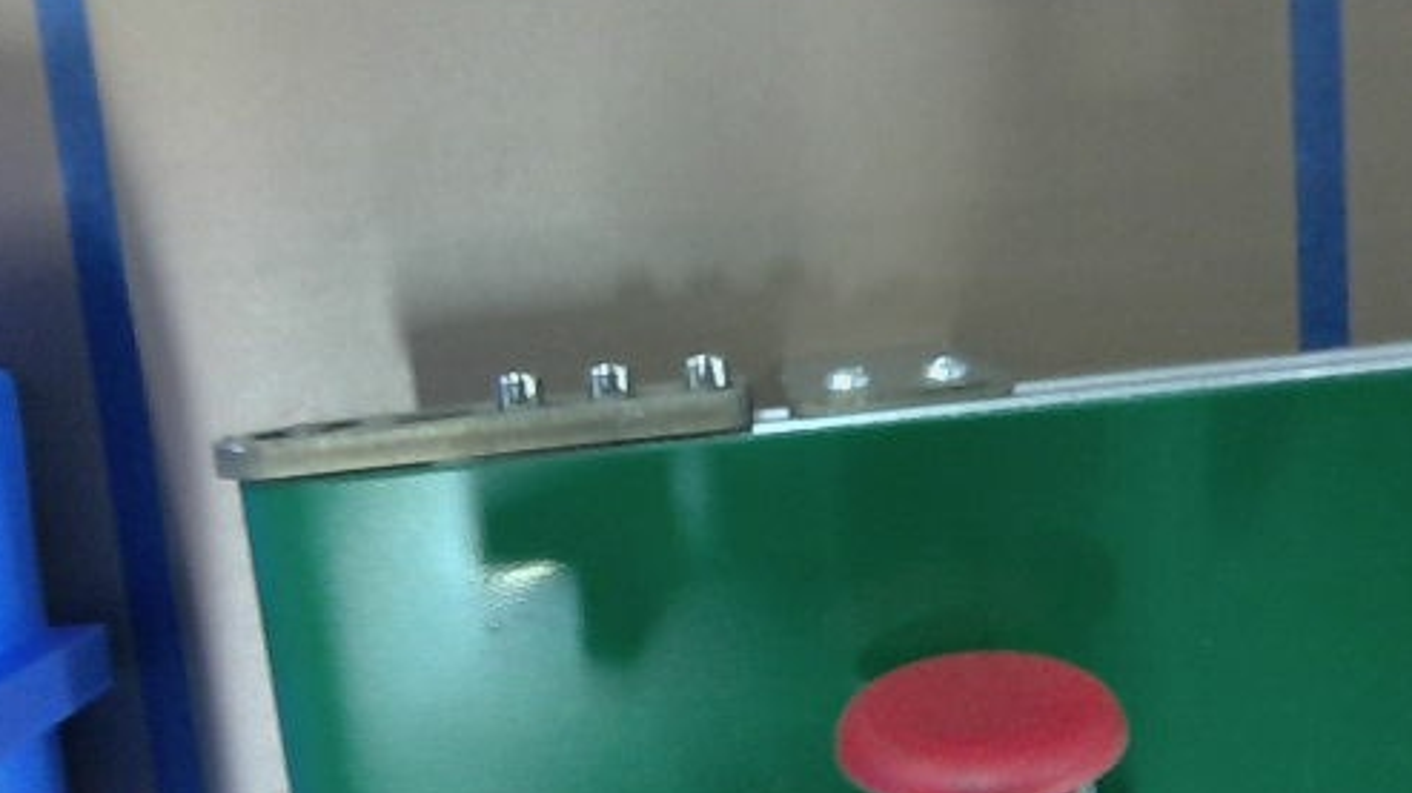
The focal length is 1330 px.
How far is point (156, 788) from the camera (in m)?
0.28
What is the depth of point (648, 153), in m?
0.26
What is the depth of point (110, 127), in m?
0.26
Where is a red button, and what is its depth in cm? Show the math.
Location: (966, 734)
Edges: (837, 737), (1127, 737)
Apparent size = 1127 - 837 = 290 px
True size ≈ 4.3 cm
Depth = focal length · true size / apparent size = 1330 · 4.3 / 290 = 19.7 cm
